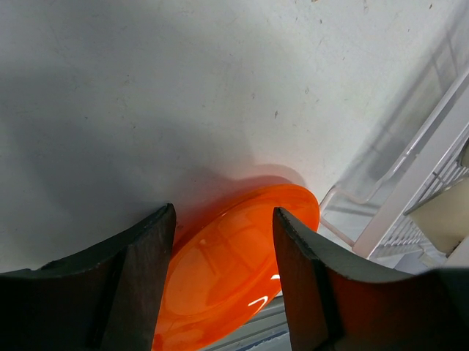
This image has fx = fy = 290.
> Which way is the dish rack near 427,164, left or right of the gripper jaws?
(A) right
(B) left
A
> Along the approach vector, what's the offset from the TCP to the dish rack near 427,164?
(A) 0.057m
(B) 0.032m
A
